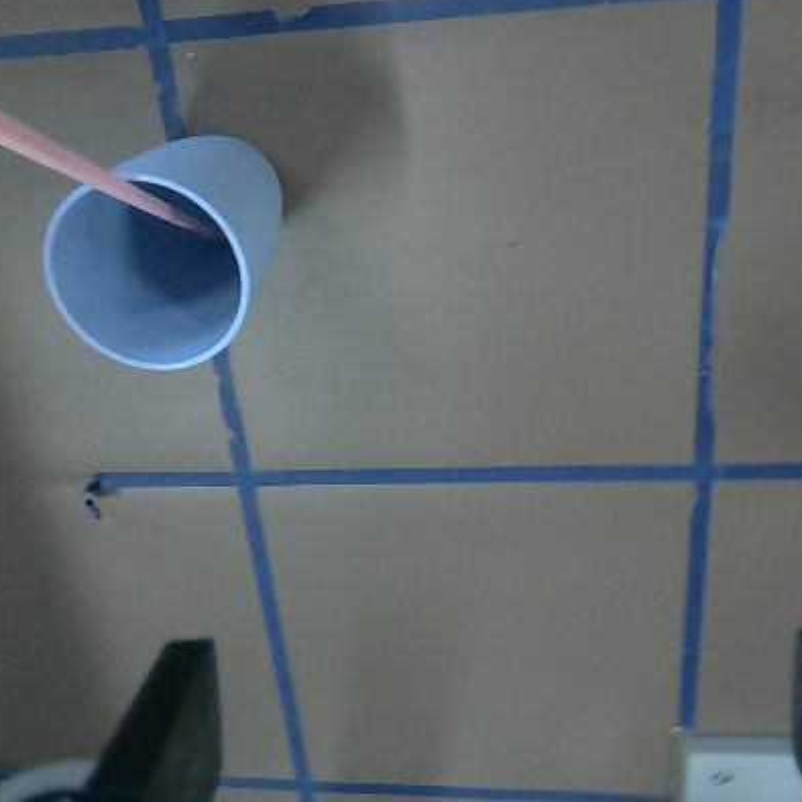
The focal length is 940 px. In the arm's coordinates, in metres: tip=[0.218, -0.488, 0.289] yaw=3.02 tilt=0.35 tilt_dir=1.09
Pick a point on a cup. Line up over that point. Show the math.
Cup: at (155, 294)
Spot straight below the gripper: (536, 180)
Gap right in the picture: about -0.161 m
Gap up in the picture: about -0.037 m
Picture right, in the arm's axes = (cos(yaw), sin(yaw)) = (cos(3.02), sin(3.02)) = (-0.993, 0.121)
Picture up, in the arm's axes = (-sin(yaw), cos(yaw)) = (-0.121, -0.993)
Move = gap right * picture right + gap up * picture up = -0.161 * (-0.993, 0.121) + (-0.037) * (-0.121, -0.993) = (0.164, 0.017) m
Goal = tip + move = (0.218, -0.488) + (0.164, 0.017) = (0.382, -0.471) m
Length of the move = sqrt(0.164^2 + 0.017^2) = 0.165 m
Already lined up (within 0.02 m)? 0.165 >= 0.02, so no
